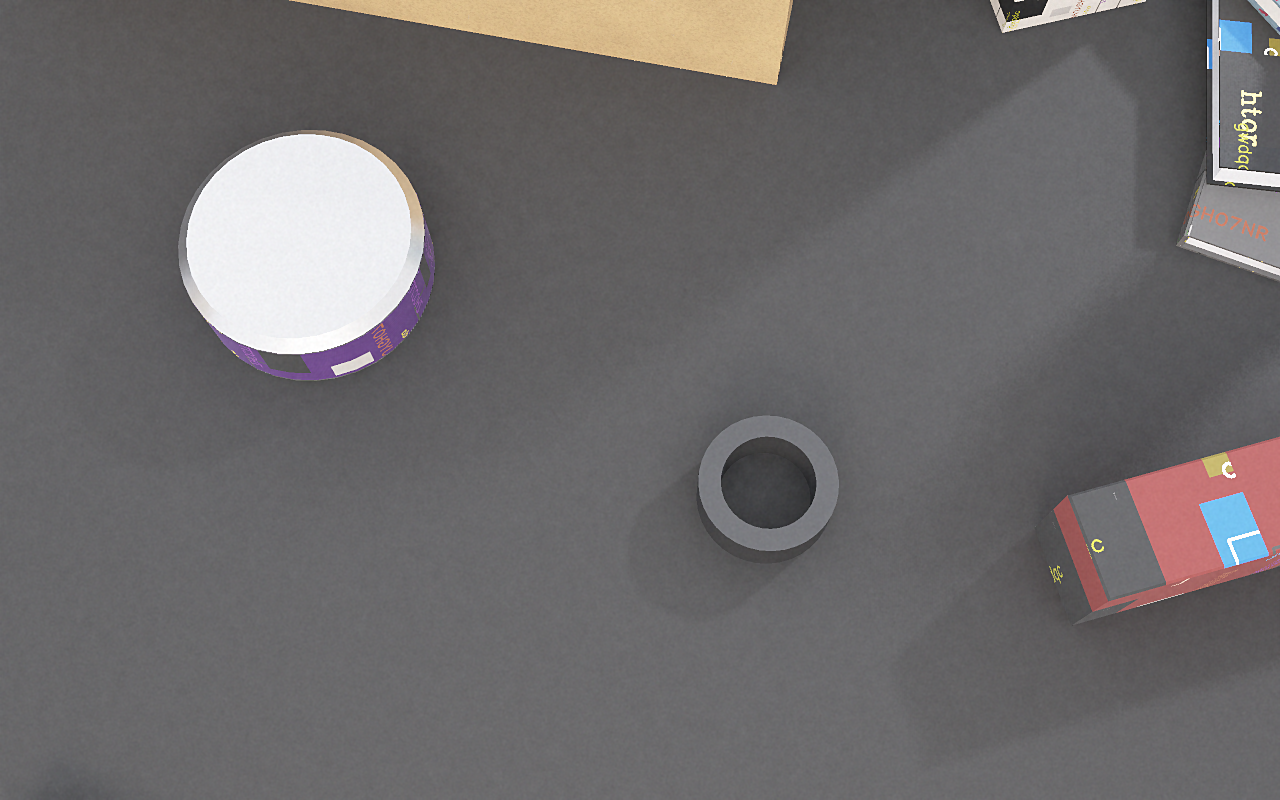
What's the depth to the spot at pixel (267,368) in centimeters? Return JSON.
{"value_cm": 51.6}
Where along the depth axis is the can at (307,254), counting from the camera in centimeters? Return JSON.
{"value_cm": 50.4}
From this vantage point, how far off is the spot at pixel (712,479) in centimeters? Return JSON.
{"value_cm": 49.4}
